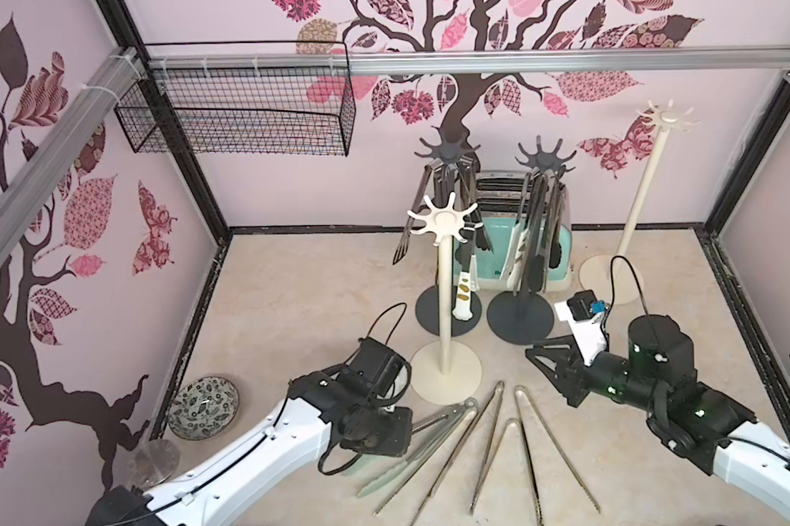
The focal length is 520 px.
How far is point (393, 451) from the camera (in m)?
0.721
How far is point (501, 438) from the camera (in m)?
0.910
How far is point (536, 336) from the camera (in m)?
1.051
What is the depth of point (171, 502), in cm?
43.7
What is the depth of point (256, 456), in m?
0.496
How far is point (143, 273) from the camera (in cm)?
96.4
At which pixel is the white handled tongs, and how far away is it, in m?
(469, 281), 0.737 m
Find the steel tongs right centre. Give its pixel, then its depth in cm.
(519, 392), 96.6 cm
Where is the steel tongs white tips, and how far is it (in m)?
(514, 265), 0.861 m
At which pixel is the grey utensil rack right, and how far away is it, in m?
(526, 316), 1.071 m
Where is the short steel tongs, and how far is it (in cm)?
(513, 422), 92.7 cm
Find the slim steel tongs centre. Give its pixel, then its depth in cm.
(489, 437), 89.5 cm
